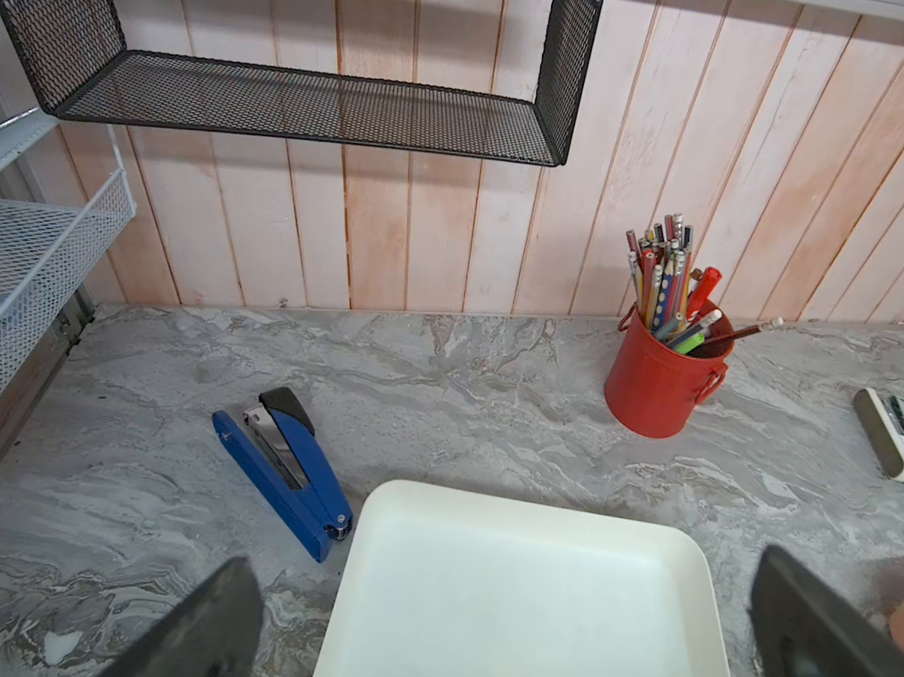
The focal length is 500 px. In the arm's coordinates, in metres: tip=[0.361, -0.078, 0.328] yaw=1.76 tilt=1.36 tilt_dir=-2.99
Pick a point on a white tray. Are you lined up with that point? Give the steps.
White tray: at (511, 610)
Going straight down, the gripper lands: below the image
Offset right in the image ≈ 0.048 m
Offset up in the image ≈ 0.106 m
Image right, in the arm's axes = (cos(yaw), sin(yaw)) = (cos(1.76), sin(1.76)) = (-0.188, 0.982)
Image up, in the arm's axes = (-sin(yaw), cos(yaw)) = (-0.982, -0.188)
Move = offset right × image right + offset up × image up = 0.048 × (-0.188, 0.982) + 0.106 × (-0.982, -0.188) = (-0.113, 0.027) m
Goal = tip + move = (0.361, -0.078) + (-0.113, 0.027) = (0.248, -0.051) m
Distance to move = √((-0.113)² + 0.027²) = 0.116 m
Lined up (within 0.02 m)? 0.116 ≥ 0.02, so no
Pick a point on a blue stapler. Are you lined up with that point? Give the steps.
Blue stapler: at (271, 445)
Going straight down, the gripper lands: below the image
Offset right in the image ≈ -0.155 m
Offset up in the image ≈ 0.206 m
Image right, in the arm's axes = (cos(yaw), sin(yaw)) = (cos(1.76), sin(1.76)) = (-0.188, 0.982)
Image up, in the arm's axes = (-sin(yaw), cos(yaw)) = (-0.982, -0.188)
Move = offset right × image right + offset up × image up = -0.155 × (-0.188, 0.982) + 0.206 × (-0.982, -0.188) = (-0.173, -0.191) m
Goal = tip + move = (0.361, -0.078) + (-0.173, -0.191) = (0.188, -0.269) m
Distance to move = √((-0.173)² + (-0.191)²) = 0.258 m
Lined up (within 0.02 m)? 0.258 ≥ 0.02, so no
